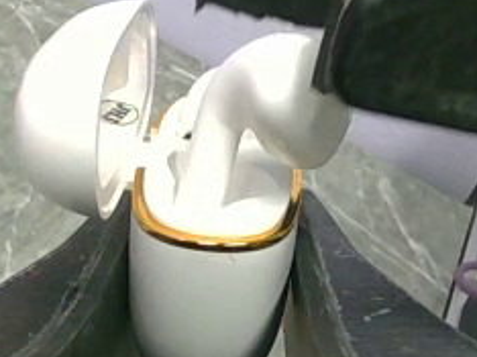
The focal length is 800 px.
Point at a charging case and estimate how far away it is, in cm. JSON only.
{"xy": [208, 286], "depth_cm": 10.3}
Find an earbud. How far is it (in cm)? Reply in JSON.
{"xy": [259, 92], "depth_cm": 9.6}
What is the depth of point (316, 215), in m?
0.13
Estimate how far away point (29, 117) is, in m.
0.10
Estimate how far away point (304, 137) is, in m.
0.10
